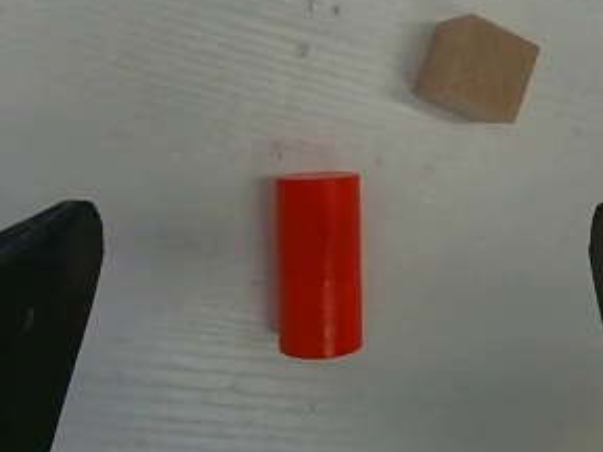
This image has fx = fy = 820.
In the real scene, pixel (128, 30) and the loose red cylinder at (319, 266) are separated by 0.084 meters, point to point.
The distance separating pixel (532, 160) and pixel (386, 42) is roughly 0.063 meters.
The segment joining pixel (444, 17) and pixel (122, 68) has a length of 0.099 meters.
